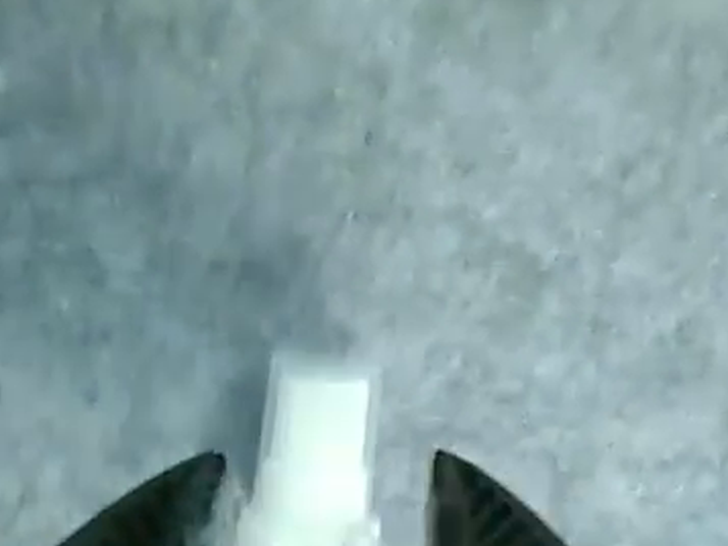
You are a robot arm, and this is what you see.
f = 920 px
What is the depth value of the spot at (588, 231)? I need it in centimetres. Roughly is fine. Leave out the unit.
16

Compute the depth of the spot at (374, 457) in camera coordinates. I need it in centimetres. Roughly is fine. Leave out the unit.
15

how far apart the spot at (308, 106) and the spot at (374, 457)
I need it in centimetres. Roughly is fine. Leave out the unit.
6

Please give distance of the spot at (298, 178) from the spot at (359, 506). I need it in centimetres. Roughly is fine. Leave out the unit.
5

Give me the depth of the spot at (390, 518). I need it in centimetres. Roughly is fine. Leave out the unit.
15

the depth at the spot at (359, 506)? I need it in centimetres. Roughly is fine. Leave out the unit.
14

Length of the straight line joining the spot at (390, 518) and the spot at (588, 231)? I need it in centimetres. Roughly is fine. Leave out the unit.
6

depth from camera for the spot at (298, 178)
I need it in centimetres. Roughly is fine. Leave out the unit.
15

